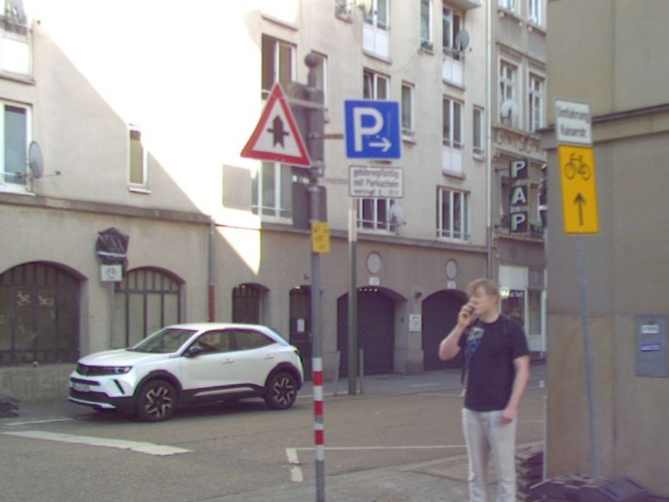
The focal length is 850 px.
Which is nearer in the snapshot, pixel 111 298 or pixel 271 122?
pixel 271 122

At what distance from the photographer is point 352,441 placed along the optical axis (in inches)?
441

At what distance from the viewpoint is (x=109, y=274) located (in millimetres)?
16463

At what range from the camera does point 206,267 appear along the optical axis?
18.5m

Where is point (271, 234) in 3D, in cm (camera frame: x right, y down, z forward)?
(-140, -34, 1974)

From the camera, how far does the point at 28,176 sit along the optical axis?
15661 mm

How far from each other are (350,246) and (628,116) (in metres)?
12.5

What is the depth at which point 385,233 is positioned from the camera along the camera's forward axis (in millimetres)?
22843

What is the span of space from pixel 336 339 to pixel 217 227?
4.43 m

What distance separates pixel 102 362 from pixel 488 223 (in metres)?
15.0

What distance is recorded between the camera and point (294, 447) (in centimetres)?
1071

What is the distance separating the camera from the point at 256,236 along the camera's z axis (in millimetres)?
19550

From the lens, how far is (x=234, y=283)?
1903 cm

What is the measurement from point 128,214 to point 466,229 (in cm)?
1173

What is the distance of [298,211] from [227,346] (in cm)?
595

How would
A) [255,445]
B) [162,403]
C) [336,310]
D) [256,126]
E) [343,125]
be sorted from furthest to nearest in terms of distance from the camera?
1. [336,310]
2. [162,403]
3. [255,445]
4. [343,125]
5. [256,126]

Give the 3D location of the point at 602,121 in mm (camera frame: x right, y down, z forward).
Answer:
(2010, -938, 6258)

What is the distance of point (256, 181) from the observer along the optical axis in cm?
2002

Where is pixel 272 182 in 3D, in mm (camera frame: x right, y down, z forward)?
(-1410, -1538, 20478)

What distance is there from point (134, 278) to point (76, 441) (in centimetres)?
599

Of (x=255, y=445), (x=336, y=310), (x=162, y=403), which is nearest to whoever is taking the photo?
(x=255, y=445)

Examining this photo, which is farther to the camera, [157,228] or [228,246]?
[228,246]

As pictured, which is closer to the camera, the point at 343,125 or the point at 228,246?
the point at 343,125
